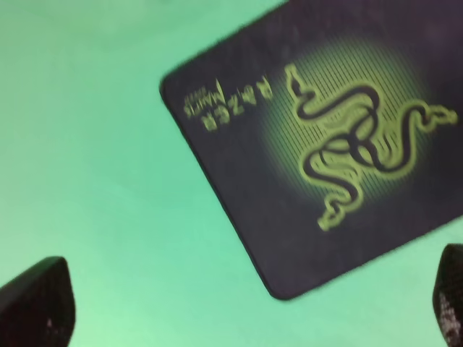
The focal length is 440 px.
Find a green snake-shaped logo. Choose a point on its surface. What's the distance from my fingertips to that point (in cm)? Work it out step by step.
Where the fingertips would meet: pixel (247, 283), depth ≈ 12.4 cm
Green snake-shaped logo: pixel (357, 147), depth ≈ 39.5 cm
Ahead = object depth − fingertip depth = 39.5 − 12.4 = 27.1 cm
Right of the fingertips ≈ 10.6 cm
Down from the fingertips ≈ -5.6 cm
Distance = √(ahead² + right² + down²) = √(27.1² + 10.6² + (-5.6)²) = 29.6 cm
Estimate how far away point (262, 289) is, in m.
0.416
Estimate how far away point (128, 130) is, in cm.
42.3
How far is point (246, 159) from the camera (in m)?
0.409
